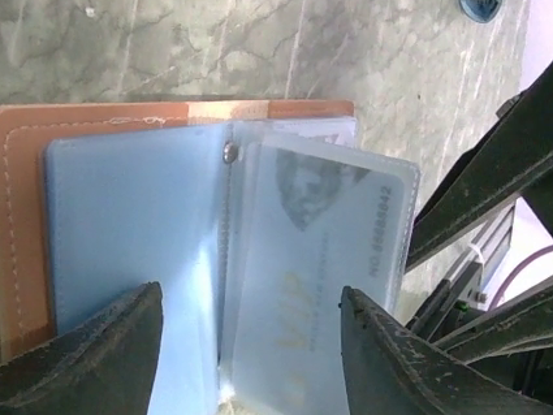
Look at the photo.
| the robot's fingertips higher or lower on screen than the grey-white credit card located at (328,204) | lower |
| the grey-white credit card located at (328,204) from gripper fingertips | 0.032 metres |
